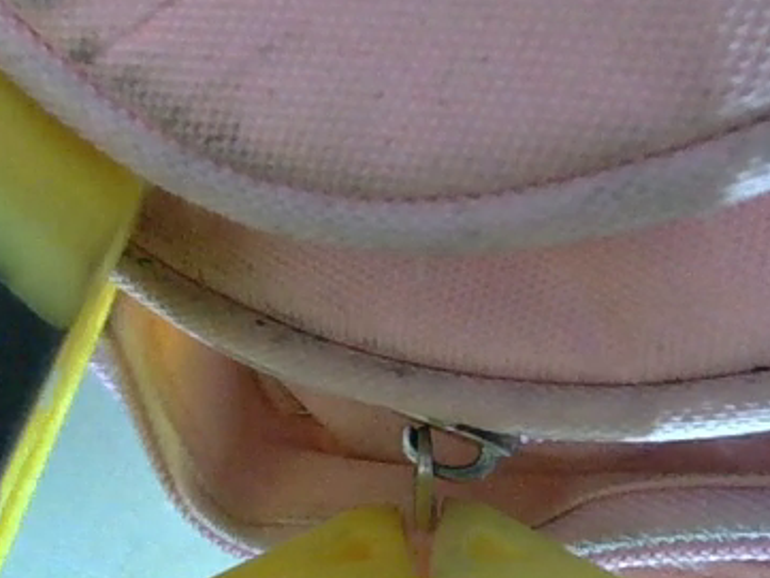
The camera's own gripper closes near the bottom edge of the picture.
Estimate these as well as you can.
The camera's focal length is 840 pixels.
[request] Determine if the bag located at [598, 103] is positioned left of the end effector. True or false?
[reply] False.
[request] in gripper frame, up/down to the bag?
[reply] Up by 2.1 in.
